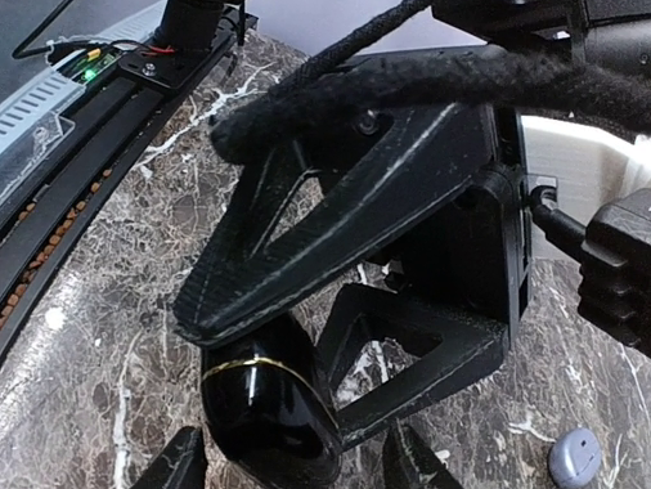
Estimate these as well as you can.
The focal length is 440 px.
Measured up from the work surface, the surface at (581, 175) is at 20 centimeters.
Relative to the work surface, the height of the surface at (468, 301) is 15 centimeters.
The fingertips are 13 centimeters off the work surface.
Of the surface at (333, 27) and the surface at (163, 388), the surface at (163, 388) is lower.
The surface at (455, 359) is 14 centimeters above the work surface.
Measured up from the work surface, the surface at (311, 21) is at 3 centimeters.
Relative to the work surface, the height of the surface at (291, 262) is 17 centimeters.
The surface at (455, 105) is 20 centimeters above the work surface.
